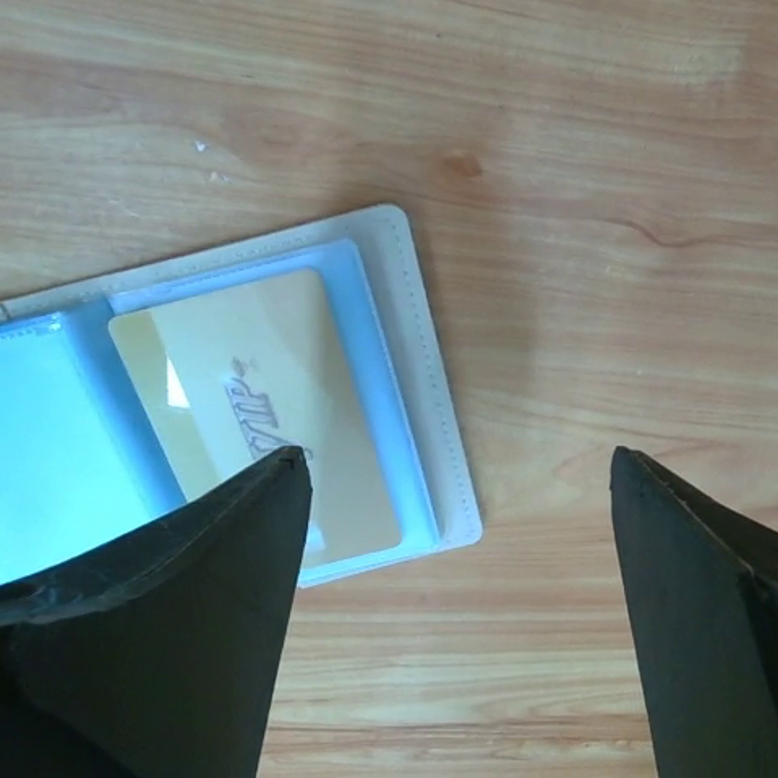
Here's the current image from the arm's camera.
the tan-gold credit card at (235, 360) left or right of hand = Left
the tan-gold credit card at (235, 360) z-depth = 7 inches
